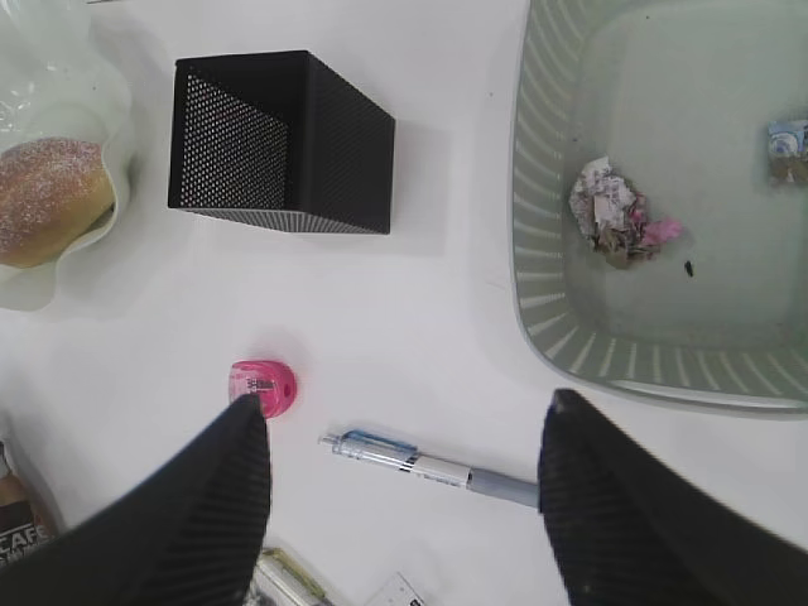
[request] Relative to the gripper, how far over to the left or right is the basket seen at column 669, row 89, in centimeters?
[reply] right 14.5
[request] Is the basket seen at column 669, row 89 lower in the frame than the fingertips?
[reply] no
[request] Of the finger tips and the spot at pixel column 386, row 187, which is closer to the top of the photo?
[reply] the spot at pixel column 386, row 187
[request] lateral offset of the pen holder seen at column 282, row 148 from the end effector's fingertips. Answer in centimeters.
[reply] left 6.9
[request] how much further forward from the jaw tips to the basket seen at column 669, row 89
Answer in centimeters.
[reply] 23.5
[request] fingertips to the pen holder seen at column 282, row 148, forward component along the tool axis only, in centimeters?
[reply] 28.8
